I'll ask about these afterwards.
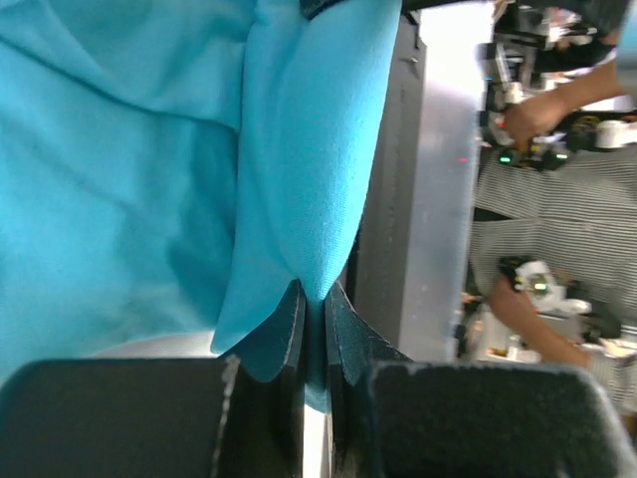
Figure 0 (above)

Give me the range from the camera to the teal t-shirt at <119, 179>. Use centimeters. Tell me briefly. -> Approximately 14.3 cm.
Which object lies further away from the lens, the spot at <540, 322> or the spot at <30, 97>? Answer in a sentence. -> The farther one is the spot at <540, 322>.
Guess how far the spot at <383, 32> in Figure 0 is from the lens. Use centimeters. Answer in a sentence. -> The camera is 14.4 cm from the spot at <383, 32> in Figure 0.
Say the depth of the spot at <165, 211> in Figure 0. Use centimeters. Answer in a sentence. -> It's about 16.0 cm away.
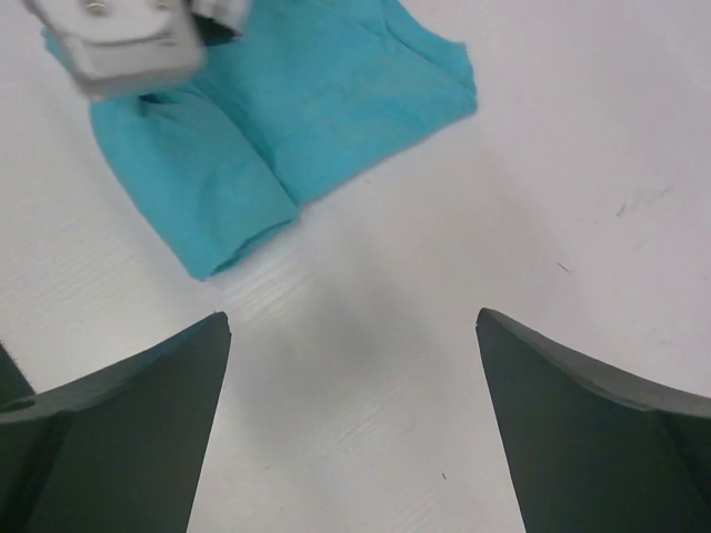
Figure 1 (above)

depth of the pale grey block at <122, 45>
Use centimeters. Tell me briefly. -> Approximately 14.3 cm.
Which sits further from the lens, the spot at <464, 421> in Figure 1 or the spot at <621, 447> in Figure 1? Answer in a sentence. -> The spot at <464, 421> in Figure 1 is the farther one.
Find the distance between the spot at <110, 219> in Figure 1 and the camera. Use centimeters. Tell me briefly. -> 28.5 cm, roughly.
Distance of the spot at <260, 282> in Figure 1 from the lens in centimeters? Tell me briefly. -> Maybe 28.7 cm.
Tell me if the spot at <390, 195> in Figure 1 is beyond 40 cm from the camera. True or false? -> False.
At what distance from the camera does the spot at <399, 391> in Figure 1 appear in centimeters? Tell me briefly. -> Estimated at 29.0 cm.
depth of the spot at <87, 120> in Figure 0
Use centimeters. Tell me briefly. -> Looks like 13.2 cm.
